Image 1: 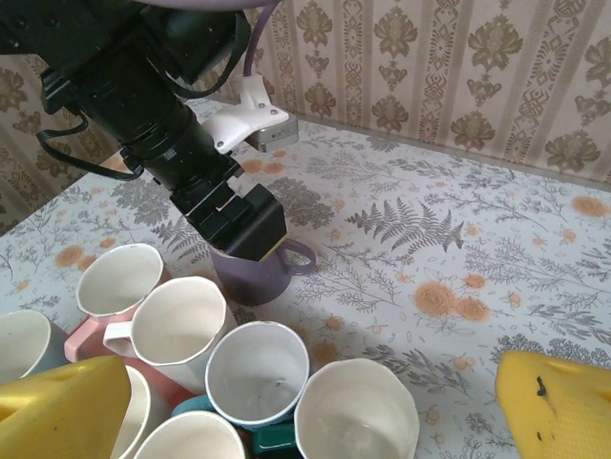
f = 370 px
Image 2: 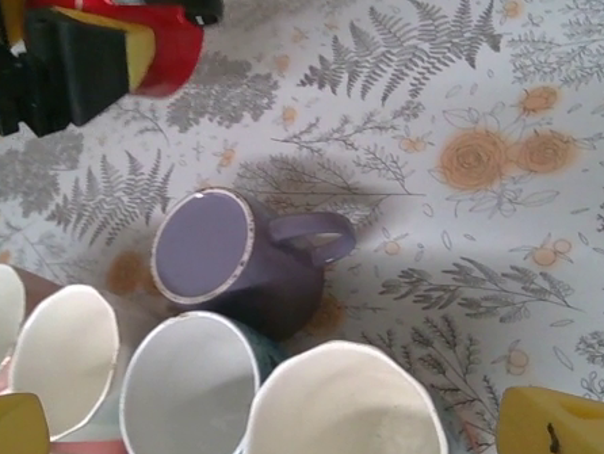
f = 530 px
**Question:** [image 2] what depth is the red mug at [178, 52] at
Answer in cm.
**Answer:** 30.4 cm

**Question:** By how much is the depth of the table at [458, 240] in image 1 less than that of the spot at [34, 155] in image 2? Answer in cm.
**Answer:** 8.7 cm

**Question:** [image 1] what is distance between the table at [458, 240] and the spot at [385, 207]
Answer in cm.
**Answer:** 11.1 cm

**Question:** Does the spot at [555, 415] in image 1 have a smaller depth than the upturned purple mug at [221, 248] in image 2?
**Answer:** yes

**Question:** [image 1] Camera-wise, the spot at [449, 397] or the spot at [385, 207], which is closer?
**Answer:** the spot at [449, 397]

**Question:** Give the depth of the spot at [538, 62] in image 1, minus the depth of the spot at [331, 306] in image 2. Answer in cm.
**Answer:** 13.4 cm

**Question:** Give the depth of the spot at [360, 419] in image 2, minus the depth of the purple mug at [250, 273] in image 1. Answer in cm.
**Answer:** -11.8 cm

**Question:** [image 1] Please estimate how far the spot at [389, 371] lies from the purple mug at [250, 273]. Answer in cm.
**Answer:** 19.1 cm

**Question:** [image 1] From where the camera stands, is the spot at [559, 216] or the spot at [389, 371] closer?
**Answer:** the spot at [389, 371]

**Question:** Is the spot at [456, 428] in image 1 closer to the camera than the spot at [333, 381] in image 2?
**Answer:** no

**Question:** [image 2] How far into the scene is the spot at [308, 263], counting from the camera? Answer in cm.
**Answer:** 33.9 cm

